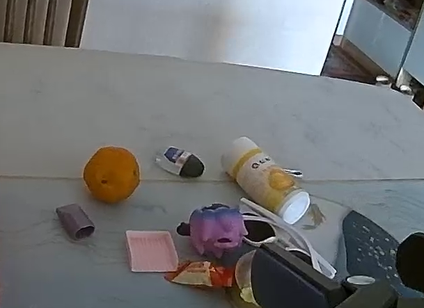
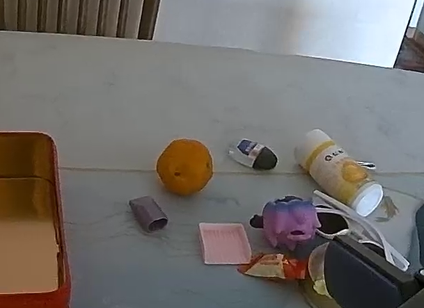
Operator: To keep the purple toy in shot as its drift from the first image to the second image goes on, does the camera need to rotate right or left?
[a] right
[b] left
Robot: [a]
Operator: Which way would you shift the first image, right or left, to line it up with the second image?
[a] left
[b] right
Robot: [b]
